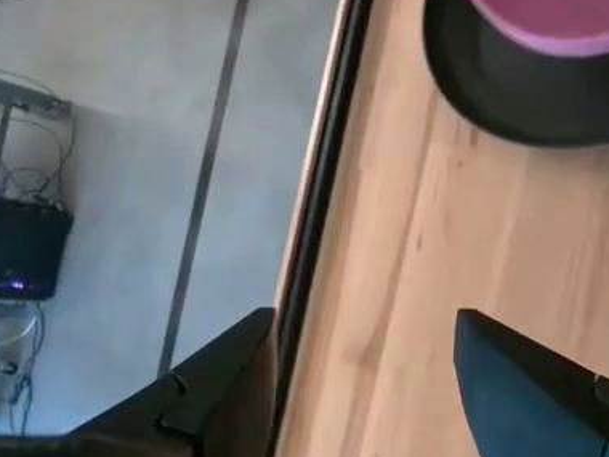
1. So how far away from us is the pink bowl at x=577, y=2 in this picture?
352 mm
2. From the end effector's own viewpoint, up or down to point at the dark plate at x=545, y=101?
Up
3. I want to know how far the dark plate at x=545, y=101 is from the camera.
387 mm
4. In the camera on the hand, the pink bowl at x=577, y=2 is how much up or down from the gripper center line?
Up: 92 mm
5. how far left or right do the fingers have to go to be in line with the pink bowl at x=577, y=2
Right: 160 mm
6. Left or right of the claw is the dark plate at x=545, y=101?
Right
